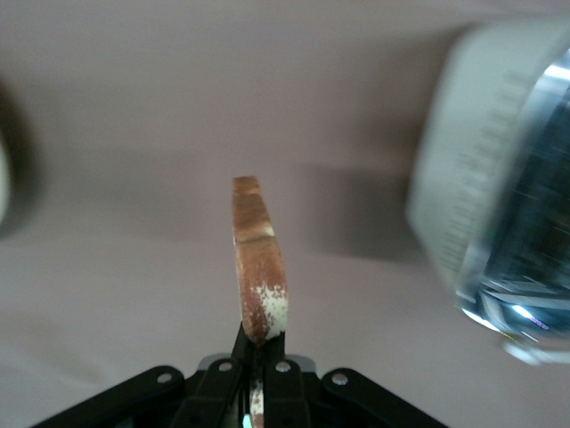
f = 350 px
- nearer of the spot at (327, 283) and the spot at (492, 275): The spot at (492, 275).
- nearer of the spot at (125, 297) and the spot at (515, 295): The spot at (515, 295).
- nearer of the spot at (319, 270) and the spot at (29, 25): The spot at (29, 25).
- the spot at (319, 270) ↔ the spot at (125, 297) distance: 30.5 cm.
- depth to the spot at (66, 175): 44.3 cm.
